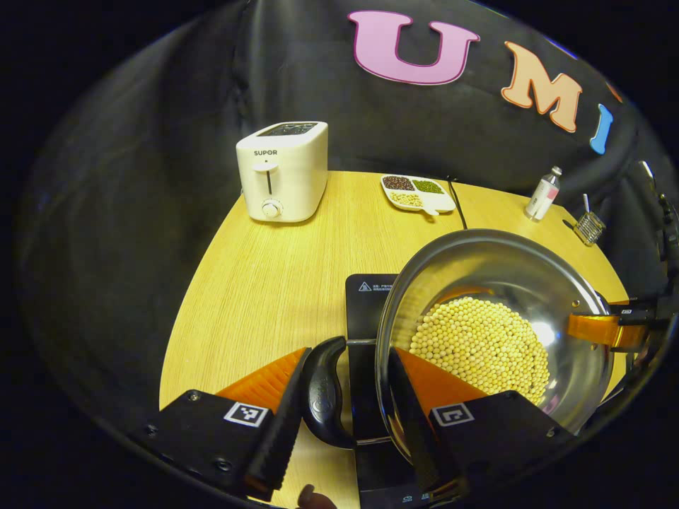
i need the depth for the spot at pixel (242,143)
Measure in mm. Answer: It's about 265 mm away.
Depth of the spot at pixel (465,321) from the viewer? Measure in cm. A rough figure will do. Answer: Approximately 19 cm.
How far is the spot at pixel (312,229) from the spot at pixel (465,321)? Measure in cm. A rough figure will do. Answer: That's roughly 27 cm.
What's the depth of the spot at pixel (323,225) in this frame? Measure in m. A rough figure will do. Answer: About 0.38 m from the camera.
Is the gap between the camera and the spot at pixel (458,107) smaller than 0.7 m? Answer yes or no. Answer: Yes
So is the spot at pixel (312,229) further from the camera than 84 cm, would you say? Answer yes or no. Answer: No
